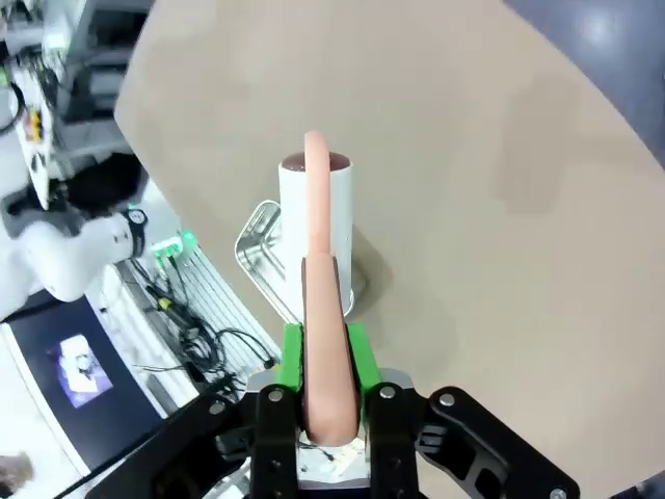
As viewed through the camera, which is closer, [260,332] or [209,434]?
[209,434]

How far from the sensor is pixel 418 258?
0.46m

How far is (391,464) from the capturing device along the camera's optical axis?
82 mm

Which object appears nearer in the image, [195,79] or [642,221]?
[642,221]

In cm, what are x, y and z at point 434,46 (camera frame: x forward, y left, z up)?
(36.9, -11.4, 23.5)

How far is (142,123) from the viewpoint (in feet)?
2.24

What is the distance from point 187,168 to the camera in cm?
63.9

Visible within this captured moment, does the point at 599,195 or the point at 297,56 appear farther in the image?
the point at 297,56

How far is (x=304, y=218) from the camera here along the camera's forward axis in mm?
186

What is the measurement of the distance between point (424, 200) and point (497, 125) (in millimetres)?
122

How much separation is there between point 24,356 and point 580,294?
1.36 meters

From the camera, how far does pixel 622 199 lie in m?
0.31

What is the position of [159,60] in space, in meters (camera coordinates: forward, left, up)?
(0.608, 0.336, 0.376)

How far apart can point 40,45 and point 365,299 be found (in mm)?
1706

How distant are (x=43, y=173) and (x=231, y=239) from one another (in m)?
1.64

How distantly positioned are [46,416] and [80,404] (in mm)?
136

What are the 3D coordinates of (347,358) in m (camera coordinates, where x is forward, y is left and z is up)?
(0.128, -0.005, -0.035)

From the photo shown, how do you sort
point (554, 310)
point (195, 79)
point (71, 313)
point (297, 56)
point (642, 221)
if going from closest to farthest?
1. point (642, 221)
2. point (554, 310)
3. point (297, 56)
4. point (195, 79)
5. point (71, 313)

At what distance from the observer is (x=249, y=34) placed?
490 mm

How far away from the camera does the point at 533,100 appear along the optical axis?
1.090ft

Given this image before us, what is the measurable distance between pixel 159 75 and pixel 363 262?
530 millimetres

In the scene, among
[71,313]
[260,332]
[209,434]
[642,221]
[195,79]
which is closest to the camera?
[209,434]

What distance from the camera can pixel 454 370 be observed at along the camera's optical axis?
470 mm
